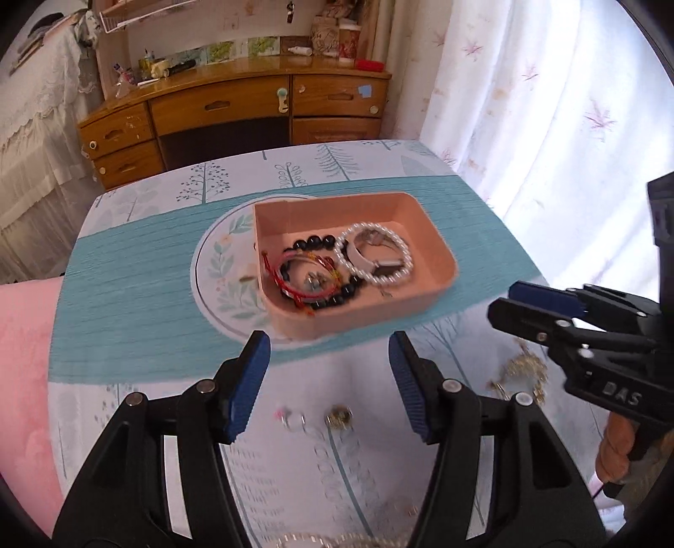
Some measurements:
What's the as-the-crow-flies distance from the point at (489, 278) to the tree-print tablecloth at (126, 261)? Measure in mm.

452 millimeters

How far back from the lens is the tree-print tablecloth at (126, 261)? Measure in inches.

9.9 inches

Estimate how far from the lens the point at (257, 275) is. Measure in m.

0.256 meters

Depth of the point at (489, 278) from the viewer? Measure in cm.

27.4 centimeters

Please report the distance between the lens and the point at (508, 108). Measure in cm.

36.0 centimeters

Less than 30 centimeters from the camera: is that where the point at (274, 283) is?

yep

